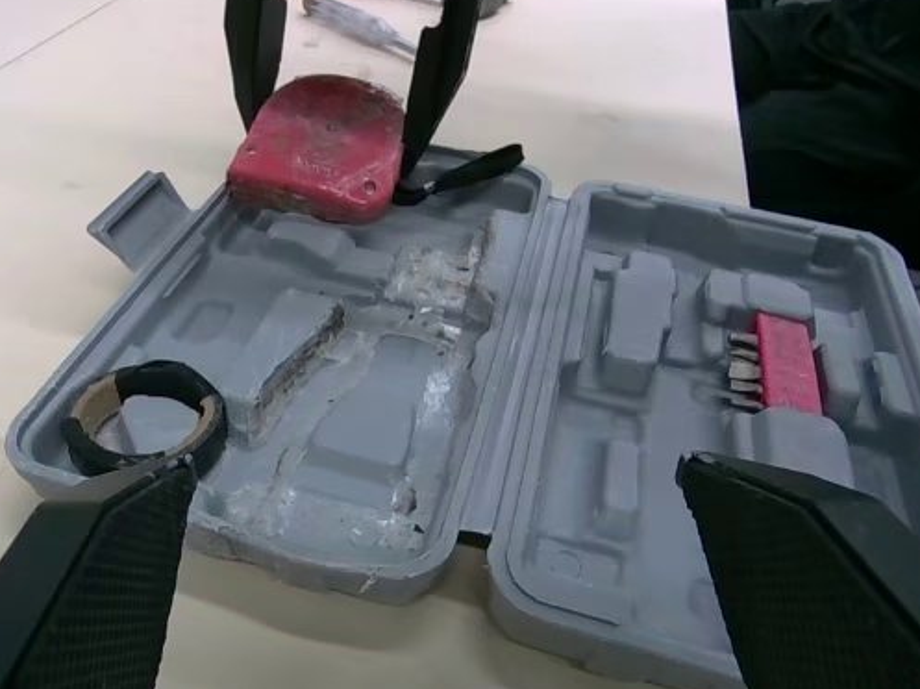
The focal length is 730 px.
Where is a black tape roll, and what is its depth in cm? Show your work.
Location: (173, 380)
Edges: (67, 417), (224, 417)
Size in pixels = 224 − 67 = 157 px
Actual size ≈ 4.1 cm
Depth = focal length × actual size / size in pixels = 730 × 4.1 / 157 = 19.1 cm
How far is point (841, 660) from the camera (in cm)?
6.8
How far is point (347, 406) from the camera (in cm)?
21.0
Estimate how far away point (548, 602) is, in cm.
15.5
